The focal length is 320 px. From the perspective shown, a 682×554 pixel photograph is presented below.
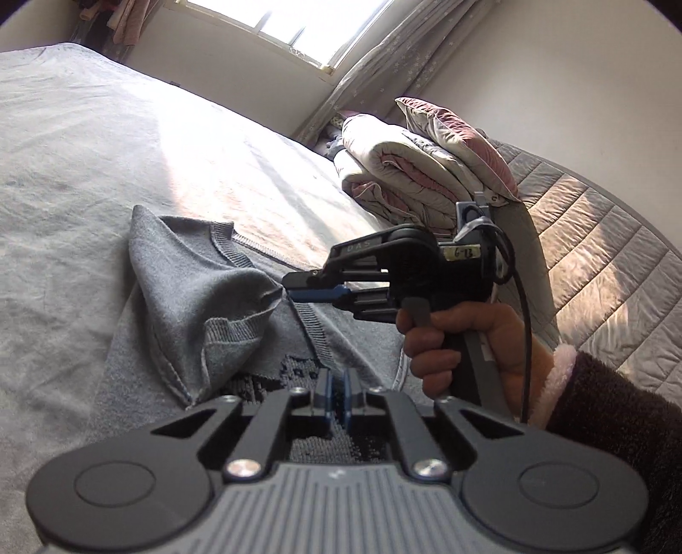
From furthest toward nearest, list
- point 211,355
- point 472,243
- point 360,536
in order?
point 472,243, point 211,355, point 360,536

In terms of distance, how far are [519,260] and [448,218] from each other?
300mm

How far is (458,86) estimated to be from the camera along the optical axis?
1760mm

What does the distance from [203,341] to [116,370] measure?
0.065m

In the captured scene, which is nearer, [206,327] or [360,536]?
[360,536]

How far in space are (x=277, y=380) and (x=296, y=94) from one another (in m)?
2.324

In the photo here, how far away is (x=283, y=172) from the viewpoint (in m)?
0.753

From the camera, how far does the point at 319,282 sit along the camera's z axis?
270 millimetres

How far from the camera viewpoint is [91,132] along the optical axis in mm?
335

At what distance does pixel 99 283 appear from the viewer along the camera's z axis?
19.2 cm

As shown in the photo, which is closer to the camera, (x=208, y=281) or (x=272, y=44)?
(x=208, y=281)

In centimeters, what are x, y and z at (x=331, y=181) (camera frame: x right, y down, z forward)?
(-1.4, -39.3, 101.1)

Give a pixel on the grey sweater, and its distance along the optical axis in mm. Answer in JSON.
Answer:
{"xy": [204, 293], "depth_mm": 224}

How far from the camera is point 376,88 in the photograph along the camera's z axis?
6.458 ft

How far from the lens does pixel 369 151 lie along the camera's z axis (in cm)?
90.6

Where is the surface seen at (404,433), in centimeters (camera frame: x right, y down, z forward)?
(1.7, 3.3, 7.4)

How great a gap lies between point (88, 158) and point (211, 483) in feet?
1.423

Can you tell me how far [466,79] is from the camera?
170.7cm
